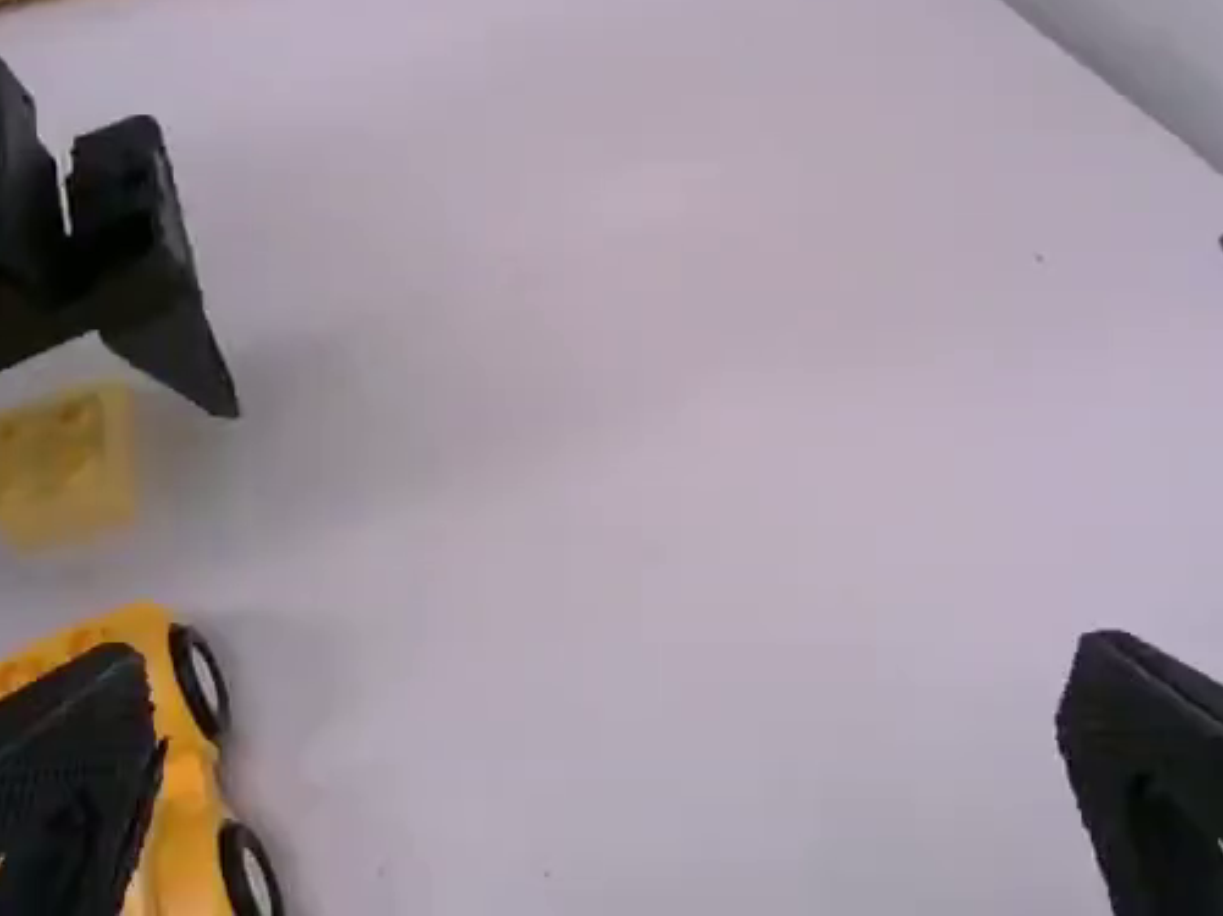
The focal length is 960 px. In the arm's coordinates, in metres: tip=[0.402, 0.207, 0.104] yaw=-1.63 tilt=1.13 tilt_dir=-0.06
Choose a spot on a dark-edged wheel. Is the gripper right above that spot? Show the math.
Dark-edged wheel: at (198, 672)
Where the gripper would land: (617, 914)
Error right in the picture ≈ -0.096 m
Error up in the picture ≈ 0.045 m
Picture right, in the arm's axes = (cos(yaw), sin(yaw)) = (cos(-1.63), sin(-1.63)) = (-0.059, -0.998)
Picture up, in the arm's axes = (-sin(yaw), cos(yaw)) = (0.998, -0.059)
Move = error right × picture right + error up × picture up = -0.096 × (-0.059, -0.998) + 0.045 × (0.998, -0.059) = (0.051, 0.093) m
Goal = tip + move = (0.402, 0.207) + (0.051, 0.093) = (0.453, 0.300) m
Distance to move = √(0.051² + 0.093²) = 0.106 m
Lined up (within 0.02 m)? 0.106 ≥ 0.02, so no
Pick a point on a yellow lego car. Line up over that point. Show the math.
Yellow lego car: at (203, 865)
Where the gripper would land: (617, 914)
Error right in the picture ≈ -0.080 m
Error up in the picture ≈ 0.003 m
Picture right, in the arm's axes = (cos(yaw), sin(yaw)) = (cos(-1.63), sin(-1.63)) = (-0.059, -0.998)
Picture up, in the arm's axes = (-sin(yaw), cos(yaw)) = (0.998, -0.059)
Move = error right × picture right + error up × picture up = -0.080 × (-0.059, -0.998) + 0.003 × (0.998, -0.059) = (0.008, 0.080) m
Goal = tip + move = (0.402, 0.207) + (0.008, 0.080) = (0.410, 0.287) m
Distance to move = √(0.008² + 0.080²) = 0.080 m
Lined up before the move (within 0.02 m)? 0.080 ≥ 0.02, so no
